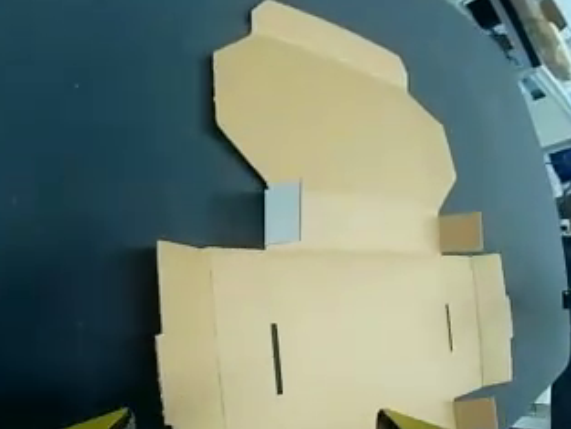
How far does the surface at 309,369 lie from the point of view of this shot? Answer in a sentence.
The distance between the lens and the surface at 309,369 is 23.8 cm.
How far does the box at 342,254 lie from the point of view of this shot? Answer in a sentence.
In camera coordinates, the box at 342,254 has a depth of 27.9 cm.
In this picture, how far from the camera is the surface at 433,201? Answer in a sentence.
From the viewpoint of this photo, the surface at 433,201 is 36.0 cm away.
